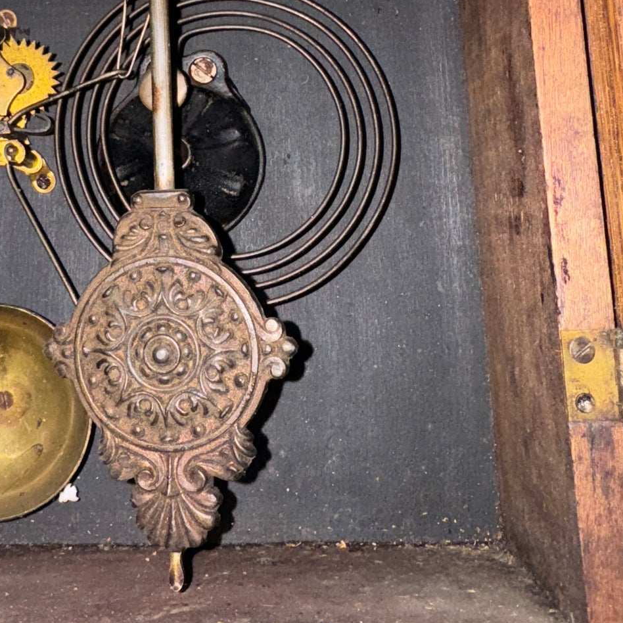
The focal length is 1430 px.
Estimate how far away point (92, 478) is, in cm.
44.1
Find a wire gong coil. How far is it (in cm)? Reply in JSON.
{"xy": [342, 131], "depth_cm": 44.3}
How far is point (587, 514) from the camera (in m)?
0.355
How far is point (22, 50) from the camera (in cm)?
44.7
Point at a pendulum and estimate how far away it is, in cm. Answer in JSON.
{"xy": [168, 333], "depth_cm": 38.0}
